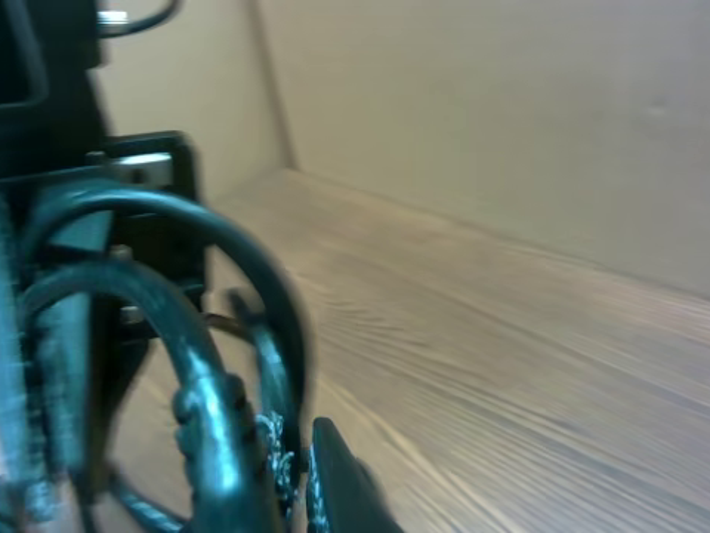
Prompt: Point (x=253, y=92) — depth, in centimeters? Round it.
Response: 106 cm

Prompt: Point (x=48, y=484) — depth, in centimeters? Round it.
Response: 8 cm

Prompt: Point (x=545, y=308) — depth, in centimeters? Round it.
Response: 64 cm

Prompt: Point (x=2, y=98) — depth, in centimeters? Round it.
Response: 11 cm

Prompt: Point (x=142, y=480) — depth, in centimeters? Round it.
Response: 52 cm

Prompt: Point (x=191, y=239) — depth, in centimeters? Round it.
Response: 16 cm

